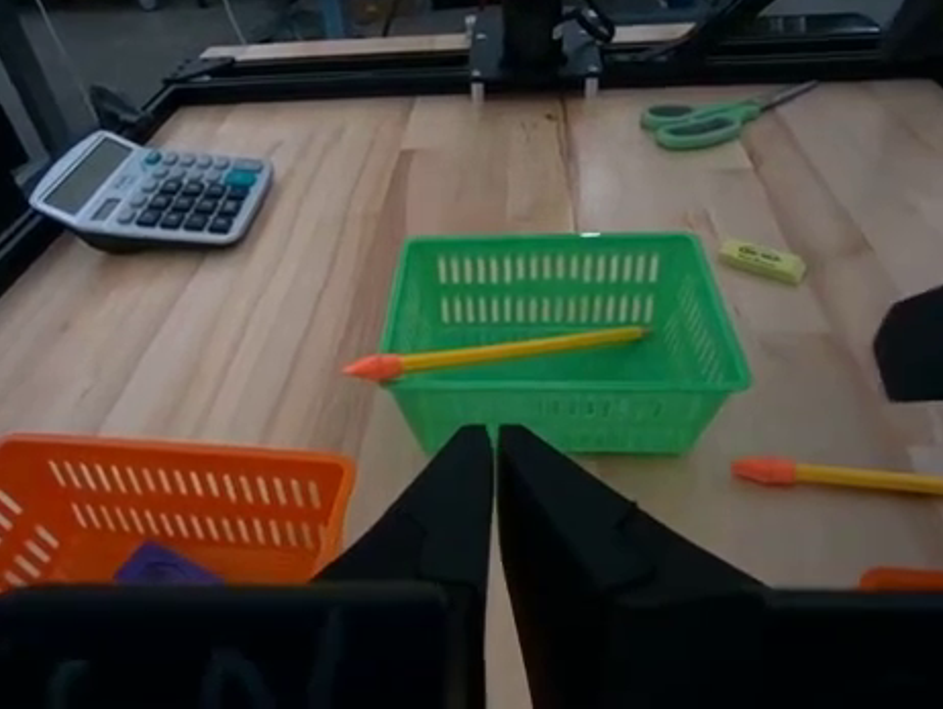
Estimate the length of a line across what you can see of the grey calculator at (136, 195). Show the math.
Real span ≈ 15.2 cm
Endpoints: (42, 178), (253, 217)
Apparent span = √((253 − 42)² + (217 − 178)²) = 215 px
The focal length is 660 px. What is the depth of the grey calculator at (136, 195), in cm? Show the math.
Distance = focal length × real span / apparent span = 660 × 15.2 / 215 = 46.7 cm
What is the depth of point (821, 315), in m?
0.370
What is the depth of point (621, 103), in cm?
60.4
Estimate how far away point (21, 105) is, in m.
2.601
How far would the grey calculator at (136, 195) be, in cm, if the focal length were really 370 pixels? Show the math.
Distance = focal length × real span / apparent span = 370 × 15.2 / 215 = 26.2 cm
